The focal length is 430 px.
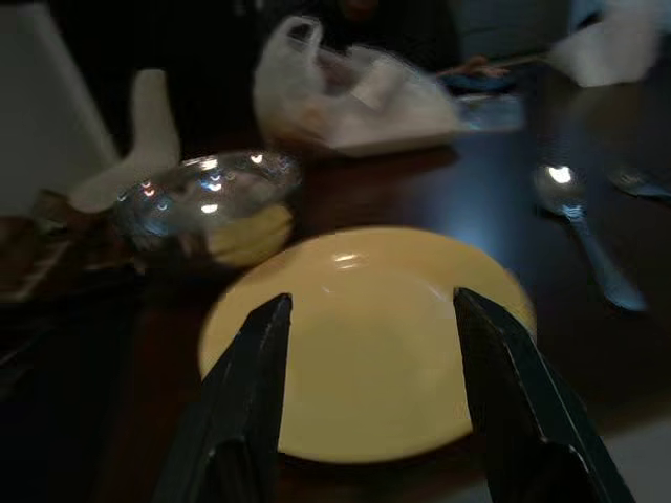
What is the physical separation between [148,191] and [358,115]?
270 mm

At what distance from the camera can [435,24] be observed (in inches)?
35.64

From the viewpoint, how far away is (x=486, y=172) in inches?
18.77

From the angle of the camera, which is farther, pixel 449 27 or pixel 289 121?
pixel 449 27

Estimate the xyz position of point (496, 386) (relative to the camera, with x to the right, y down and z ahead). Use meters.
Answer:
(0.031, 0.026, 0.084)

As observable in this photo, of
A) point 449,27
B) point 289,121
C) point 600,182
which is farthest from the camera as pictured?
point 449,27

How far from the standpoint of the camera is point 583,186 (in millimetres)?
410

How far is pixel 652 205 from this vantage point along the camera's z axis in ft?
1.183

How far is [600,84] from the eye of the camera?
67.0cm

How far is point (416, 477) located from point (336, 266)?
0.182 meters

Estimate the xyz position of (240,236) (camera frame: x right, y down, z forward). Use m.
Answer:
(-0.079, -0.012, 0.339)

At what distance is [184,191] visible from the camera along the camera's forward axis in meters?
0.416

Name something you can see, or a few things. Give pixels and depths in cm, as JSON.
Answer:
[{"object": "plate", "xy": [367, 341], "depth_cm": 28.4}]

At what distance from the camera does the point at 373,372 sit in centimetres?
25.9

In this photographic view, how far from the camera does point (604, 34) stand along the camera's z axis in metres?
0.655

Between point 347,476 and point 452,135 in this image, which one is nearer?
point 347,476

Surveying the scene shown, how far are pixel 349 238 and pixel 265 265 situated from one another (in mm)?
77

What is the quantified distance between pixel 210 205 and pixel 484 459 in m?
0.356
